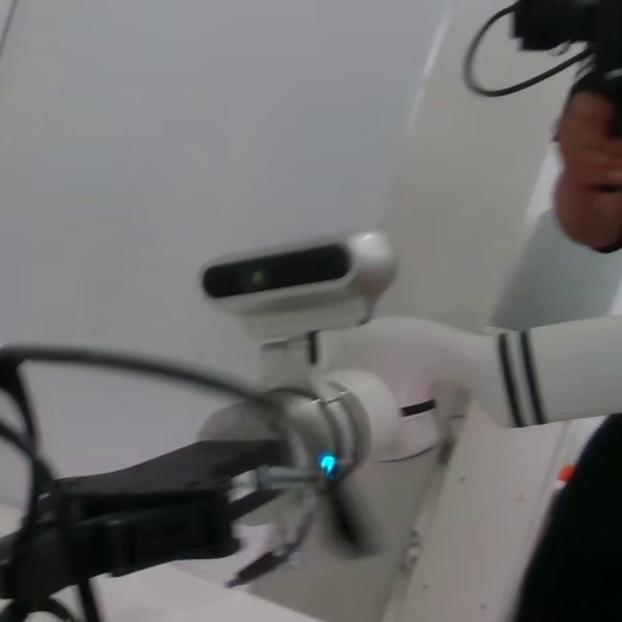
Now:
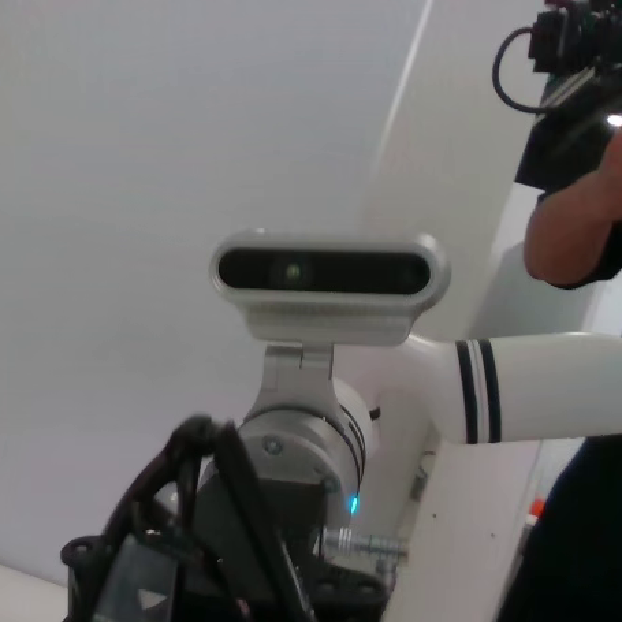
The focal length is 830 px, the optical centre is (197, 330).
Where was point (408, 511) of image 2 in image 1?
[435, 476]
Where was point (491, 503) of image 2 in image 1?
[520, 468]
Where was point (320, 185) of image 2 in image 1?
[350, 146]
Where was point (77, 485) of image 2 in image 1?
[109, 443]
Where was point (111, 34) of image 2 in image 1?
out of view
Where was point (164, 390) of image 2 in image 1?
[194, 350]
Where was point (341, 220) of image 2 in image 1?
[371, 182]
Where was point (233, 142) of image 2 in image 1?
[263, 104]
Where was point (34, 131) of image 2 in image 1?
[66, 94]
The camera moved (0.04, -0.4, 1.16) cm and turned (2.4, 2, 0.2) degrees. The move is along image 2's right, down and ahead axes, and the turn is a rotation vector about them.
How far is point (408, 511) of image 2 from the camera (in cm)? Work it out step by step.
Same point in image 1: (435, 476)
Lens distortion: small
With the camera's turn undone = (435, 476) rotated by (-2.4, -2, -0.2) degrees = (406, 510)
Shift in x = 406 - 408 = -2 px, too small to triangulate
Estimated depth ≈ 191.6 cm
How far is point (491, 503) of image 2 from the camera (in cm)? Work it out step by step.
Same point in image 1: (520, 468)
Lens distortion: small
With the camera's turn undone = (520, 468) rotated by (-2.4, -2, -0.2) degrees = (490, 501)
Shift in y = 501 - 503 = -2 px, too small to triangulate
Estimated depth ≈ 184.8 cm
